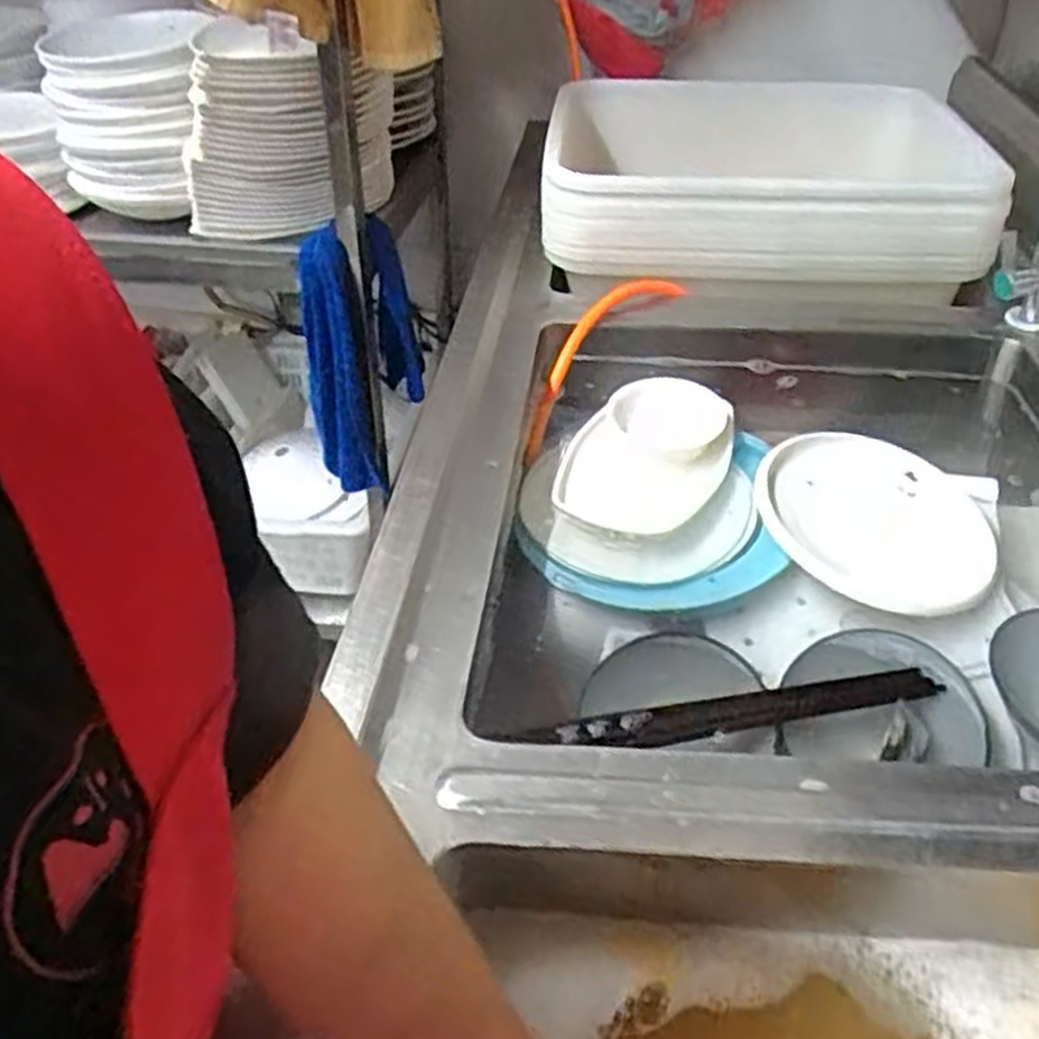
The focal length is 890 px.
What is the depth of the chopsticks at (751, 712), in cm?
60.2
